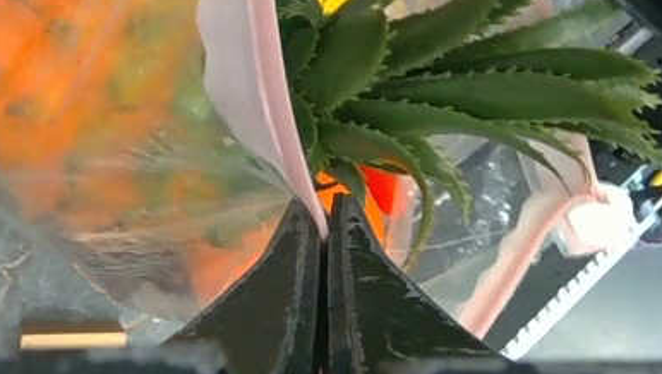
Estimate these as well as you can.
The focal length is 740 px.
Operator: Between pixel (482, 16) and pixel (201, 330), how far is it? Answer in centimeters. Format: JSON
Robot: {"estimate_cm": 11.1}
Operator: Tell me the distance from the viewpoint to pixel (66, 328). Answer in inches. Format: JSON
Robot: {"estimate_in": 15.1}
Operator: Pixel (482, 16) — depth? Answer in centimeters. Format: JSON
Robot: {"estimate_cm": 16.7}
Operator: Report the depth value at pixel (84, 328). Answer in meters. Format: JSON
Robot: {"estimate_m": 0.385}
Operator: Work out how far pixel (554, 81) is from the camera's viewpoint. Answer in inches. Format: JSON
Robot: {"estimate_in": 6.8}
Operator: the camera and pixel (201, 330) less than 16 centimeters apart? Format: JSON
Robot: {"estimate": true}
